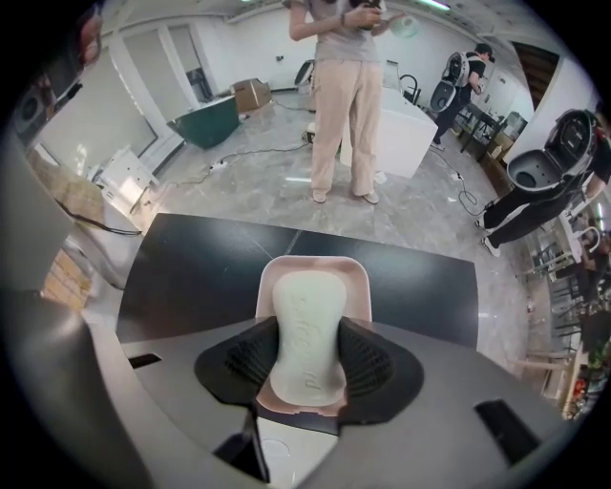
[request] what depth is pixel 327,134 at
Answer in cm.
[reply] 70.7 cm
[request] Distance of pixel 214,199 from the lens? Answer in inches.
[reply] 44.8 in
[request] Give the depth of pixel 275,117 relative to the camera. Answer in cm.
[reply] 190.5 cm
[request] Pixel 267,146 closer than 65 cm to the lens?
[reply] no
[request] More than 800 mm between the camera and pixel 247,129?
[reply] yes
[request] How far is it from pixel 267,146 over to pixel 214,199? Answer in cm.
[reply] 90.5 cm
